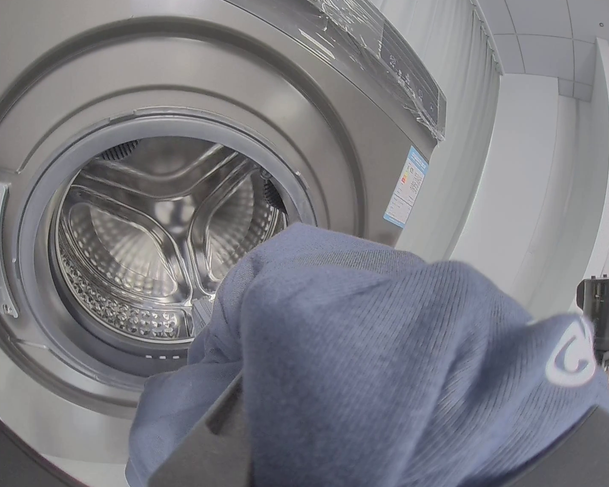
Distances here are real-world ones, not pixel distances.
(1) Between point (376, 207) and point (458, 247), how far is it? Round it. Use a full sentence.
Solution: Measured point to point, point (458, 247) and point (376, 207) are 233 cm apart.
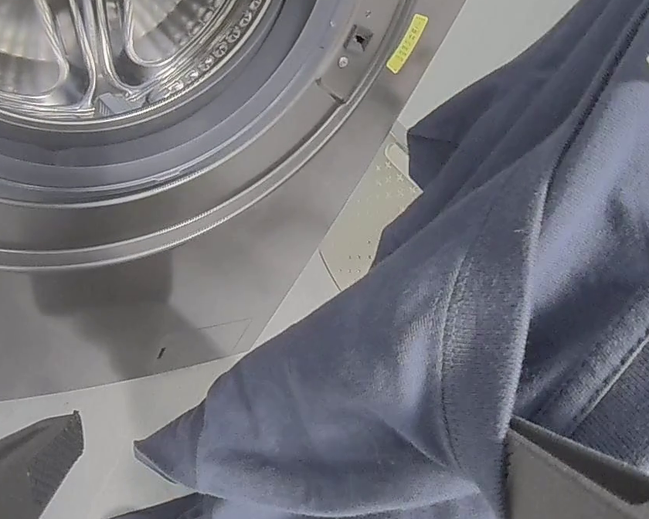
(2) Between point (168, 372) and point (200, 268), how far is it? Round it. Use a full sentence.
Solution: Measured point to point, point (200, 268) and point (168, 372) are 22 cm apart.
